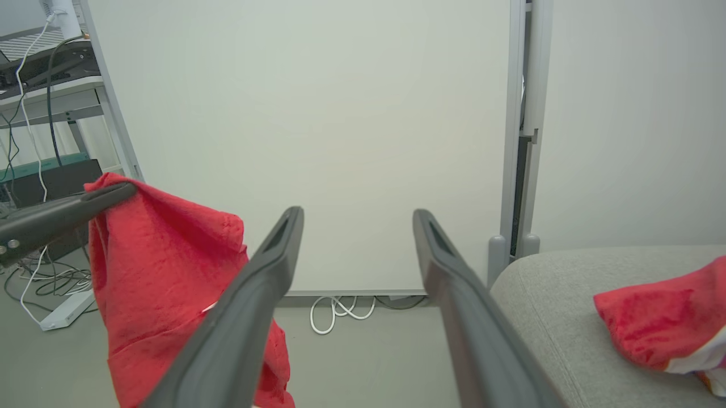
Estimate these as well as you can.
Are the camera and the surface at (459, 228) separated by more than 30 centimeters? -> Yes.
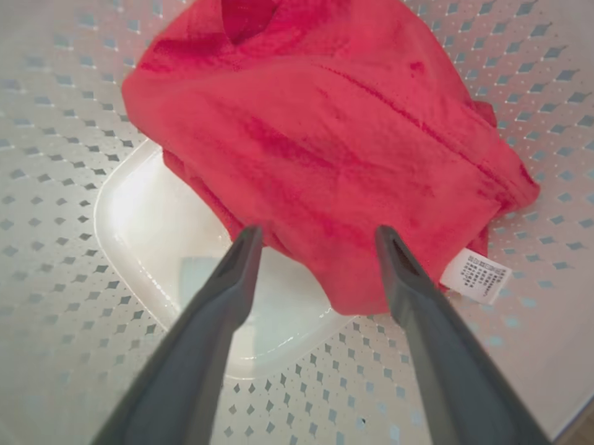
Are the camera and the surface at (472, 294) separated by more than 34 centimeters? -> No.
